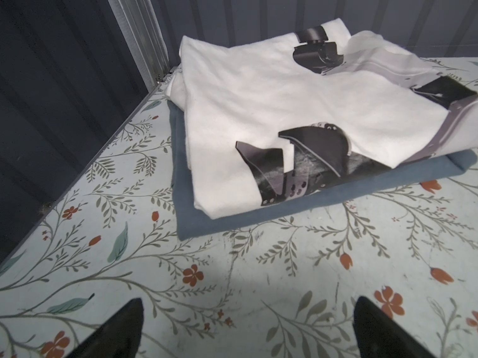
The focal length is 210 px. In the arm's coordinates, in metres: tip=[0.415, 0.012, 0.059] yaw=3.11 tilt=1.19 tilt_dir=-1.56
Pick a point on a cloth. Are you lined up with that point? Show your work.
Cloth: at (256, 95)
Going straight down, the gripper lands at: (253, 332)
Gap right in the picture ≈ 0.011 m
Gap up in the picture ≈ 0.165 m
Picture right, in the arm's axes = (cos(yaw), sin(yaw)) = (cos(3.11), sin(3.11)) = (-1.000, 0.032)
Picture up, in the arm's axes = (-sin(yaw), cos(yaw)) = (-0.032, -1.000)
Move = gap right * picture right + gap up * picture up = 0.011 * (-1.000, 0.032) + 0.165 * (-0.032, -1.000) = (-0.016, -0.165) m
Goal = tip + move = (0.415, 0.012) + (-0.016, -0.165) = (0.399, -0.153) m
Distance to move = sqrt((-0.016)^2 + (-0.165)^2) = 0.166 m
Lined up (within 0.02 m)? 0.166 >= 0.02, so no
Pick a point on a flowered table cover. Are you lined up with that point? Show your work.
Flowered table cover: at (441, 247)
Going straight down, the gripper lands at: (253, 332)
Gap right in the picture ≈ 0.131 m
Gap up in the picture ≈ 0.044 m
Picture right, in the arm's axes = (cos(yaw), sin(yaw)) = (cos(3.11), sin(3.11)) = (-1.000, 0.032)
Picture up, in the arm's axes = (-sin(yaw), cos(yaw)) = (-0.032, -1.000)
Move = gap right * picture right + gap up * picture up = 0.131 * (-1.000, 0.032) + 0.044 * (-0.032, -1.000) = (-0.132, -0.040) m
Goal = tip + move = (0.415, 0.012) + (-0.132, -0.040) = (0.283, -0.028) m
Distance to move = sqrt((-0.132)^2 + (-0.040)^2) = 0.138 m
Lined up (within 0.02 m)? 0.138 >= 0.02, so no
